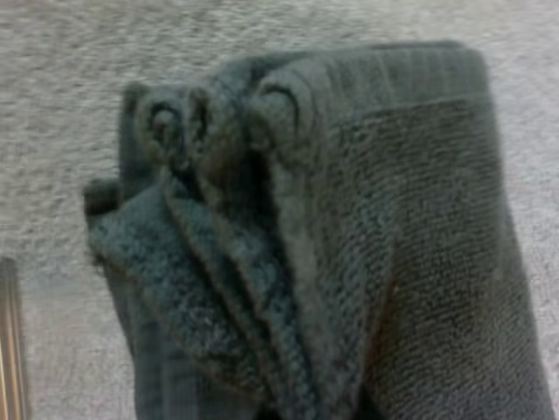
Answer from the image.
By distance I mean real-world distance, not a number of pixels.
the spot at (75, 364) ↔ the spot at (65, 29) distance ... 145 mm.
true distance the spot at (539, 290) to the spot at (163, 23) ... 199 mm.
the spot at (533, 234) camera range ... 237 mm.
